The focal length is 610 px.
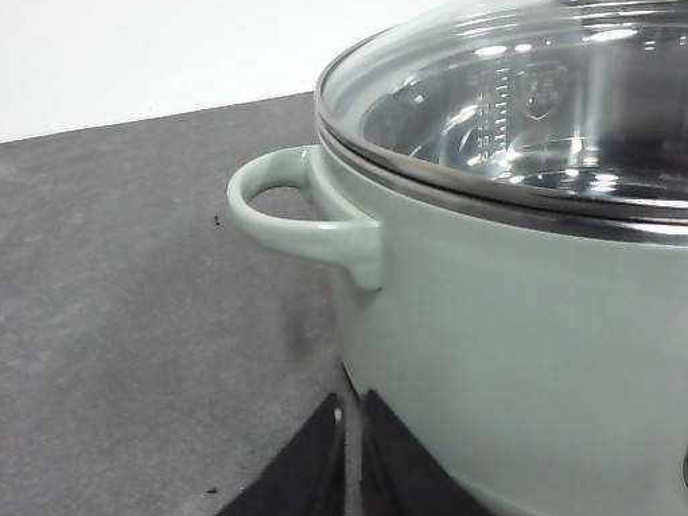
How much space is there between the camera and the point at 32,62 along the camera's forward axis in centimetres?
66.1

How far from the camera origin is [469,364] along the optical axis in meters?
0.179

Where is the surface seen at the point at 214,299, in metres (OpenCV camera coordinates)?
(-0.081, 0.026, 0.385)

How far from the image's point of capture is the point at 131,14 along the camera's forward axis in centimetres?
65.6

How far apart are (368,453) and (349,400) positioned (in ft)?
0.641

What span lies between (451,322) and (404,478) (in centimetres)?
9.1

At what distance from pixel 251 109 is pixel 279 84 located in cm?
4.9

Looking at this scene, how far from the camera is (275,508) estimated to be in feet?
0.272

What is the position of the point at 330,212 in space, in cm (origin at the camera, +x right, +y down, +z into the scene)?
(-0.4, -1.5, 20.5)

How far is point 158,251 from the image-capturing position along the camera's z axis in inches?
17.57

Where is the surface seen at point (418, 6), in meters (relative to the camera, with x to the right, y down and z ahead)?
(0.086, -0.294, 0.715)

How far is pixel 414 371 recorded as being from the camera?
20.2cm

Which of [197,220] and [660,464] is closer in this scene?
[660,464]

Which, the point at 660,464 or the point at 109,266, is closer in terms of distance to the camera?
the point at 660,464

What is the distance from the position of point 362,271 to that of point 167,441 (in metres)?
0.154

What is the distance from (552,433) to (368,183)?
89 mm

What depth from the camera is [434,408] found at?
0.662 feet

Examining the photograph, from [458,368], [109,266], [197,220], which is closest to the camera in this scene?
[458,368]

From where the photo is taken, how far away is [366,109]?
0.847 feet

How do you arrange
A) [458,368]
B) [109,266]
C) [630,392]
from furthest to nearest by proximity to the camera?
1. [109,266]
2. [458,368]
3. [630,392]

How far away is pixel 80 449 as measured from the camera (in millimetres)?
292

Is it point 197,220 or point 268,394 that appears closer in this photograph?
point 268,394

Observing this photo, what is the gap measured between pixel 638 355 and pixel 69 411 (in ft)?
0.902
